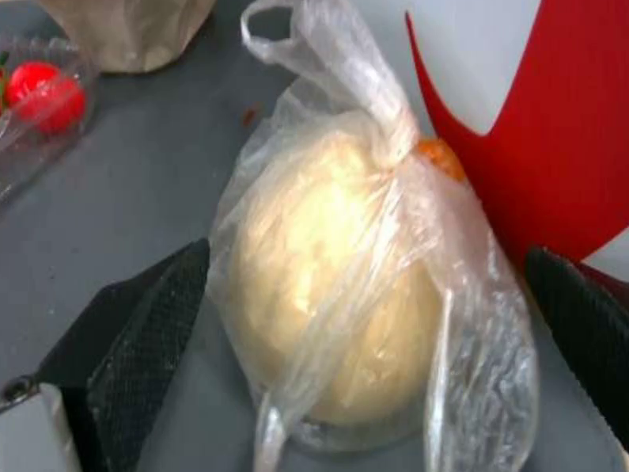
Is pixel column 263, row 400 more remote from the camera than pixel column 394, row 21? Write 1 for yes and 0 for no.
0
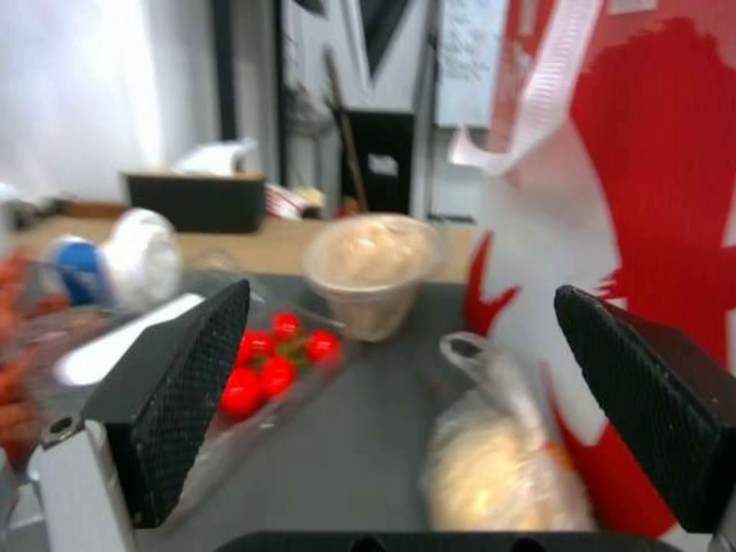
Is pixel column 603, row 105 more remote from the camera than pixel column 60, row 122? Write 1 for yes and 0 for no.
0
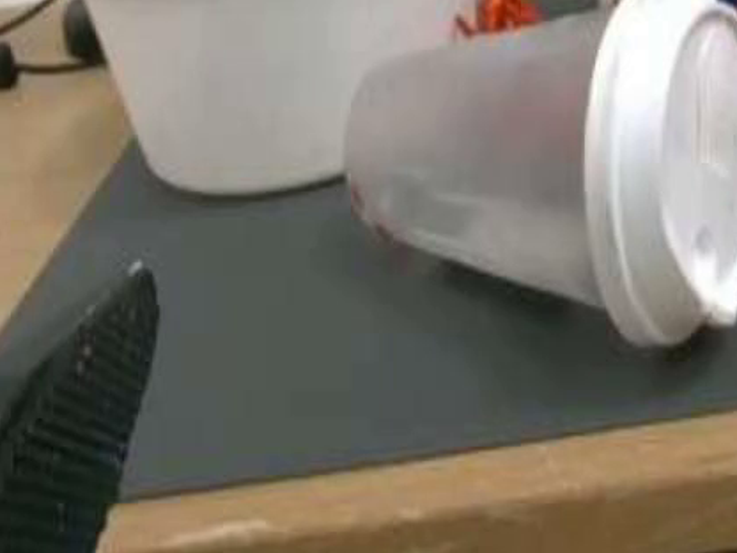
Is pixel column 57, row 29 more remote from the camera than pixel column 567, row 220? Write 1 for yes and 0 for no.
1
